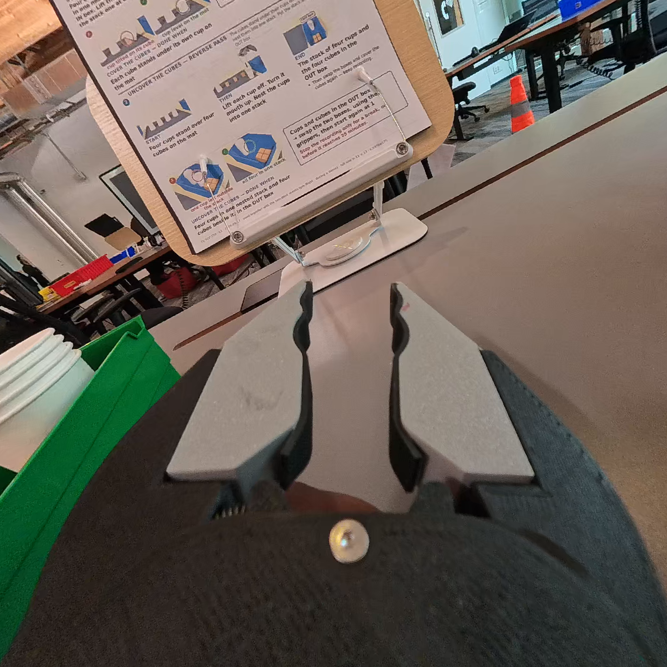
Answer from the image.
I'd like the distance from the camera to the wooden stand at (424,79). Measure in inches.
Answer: 12.3 in.
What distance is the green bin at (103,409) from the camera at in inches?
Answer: 9.2 in.
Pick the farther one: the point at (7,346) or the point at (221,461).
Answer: The point at (7,346).
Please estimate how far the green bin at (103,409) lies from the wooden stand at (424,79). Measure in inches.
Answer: 16.0 in.
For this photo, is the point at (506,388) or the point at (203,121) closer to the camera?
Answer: The point at (506,388).
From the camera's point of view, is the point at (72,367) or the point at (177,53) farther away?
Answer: The point at (177,53).
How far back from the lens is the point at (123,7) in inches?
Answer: 12.5 in.
